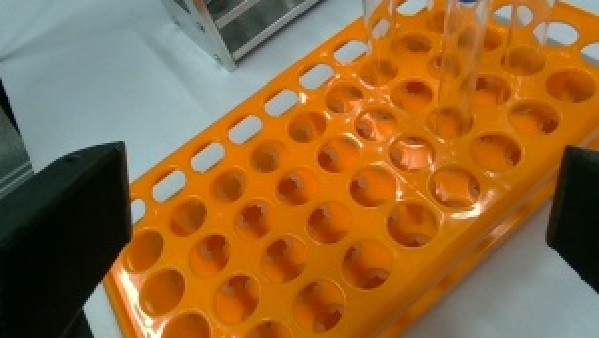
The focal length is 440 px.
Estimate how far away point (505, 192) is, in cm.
16.0
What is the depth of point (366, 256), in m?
0.16
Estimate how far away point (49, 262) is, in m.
0.07
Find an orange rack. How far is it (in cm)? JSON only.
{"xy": [326, 214], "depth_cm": 17.8}
